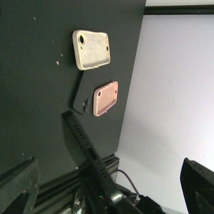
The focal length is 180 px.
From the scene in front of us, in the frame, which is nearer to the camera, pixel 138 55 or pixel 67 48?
pixel 67 48

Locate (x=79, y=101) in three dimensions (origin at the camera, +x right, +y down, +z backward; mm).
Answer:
(-60, -11, -385)

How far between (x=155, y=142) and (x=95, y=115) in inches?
16.30

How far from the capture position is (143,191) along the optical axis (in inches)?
30.43

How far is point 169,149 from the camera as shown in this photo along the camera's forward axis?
758mm

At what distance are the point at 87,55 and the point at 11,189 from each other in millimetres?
344

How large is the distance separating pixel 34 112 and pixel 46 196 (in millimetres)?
187

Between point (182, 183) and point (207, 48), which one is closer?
point (182, 183)

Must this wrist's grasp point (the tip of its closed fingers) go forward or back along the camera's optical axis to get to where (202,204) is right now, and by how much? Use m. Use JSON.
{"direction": "back", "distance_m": 0.017}

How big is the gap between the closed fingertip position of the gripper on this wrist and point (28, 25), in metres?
0.231

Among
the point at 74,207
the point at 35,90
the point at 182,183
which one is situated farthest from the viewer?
the point at 74,207

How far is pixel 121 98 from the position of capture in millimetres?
686

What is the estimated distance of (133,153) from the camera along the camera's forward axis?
80.7 centimetres

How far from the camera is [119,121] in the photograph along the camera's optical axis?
0.721 metres

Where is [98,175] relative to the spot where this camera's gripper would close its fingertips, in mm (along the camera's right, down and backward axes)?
(-9, 32, -71)

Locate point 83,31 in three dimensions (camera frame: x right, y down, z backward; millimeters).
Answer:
(-48, -152, -354)

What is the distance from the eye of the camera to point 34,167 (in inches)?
3.58

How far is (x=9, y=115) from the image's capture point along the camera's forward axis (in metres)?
0.236

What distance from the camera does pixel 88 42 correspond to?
380mm

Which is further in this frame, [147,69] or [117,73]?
[147,69]

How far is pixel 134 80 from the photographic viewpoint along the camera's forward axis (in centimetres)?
84.5

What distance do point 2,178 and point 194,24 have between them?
3.062 feet

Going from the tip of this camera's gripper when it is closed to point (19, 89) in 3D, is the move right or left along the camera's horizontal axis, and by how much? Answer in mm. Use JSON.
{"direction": "left", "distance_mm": 124}

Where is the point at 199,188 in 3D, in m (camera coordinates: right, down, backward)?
(0.041, 0.036, -0.075)

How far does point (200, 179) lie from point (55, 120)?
0.964ft

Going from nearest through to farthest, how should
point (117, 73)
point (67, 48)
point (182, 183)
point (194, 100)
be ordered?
point (182, 183)
point (67, 48)
point (117, 73)
point (194, 100)

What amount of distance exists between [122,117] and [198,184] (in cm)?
67.1
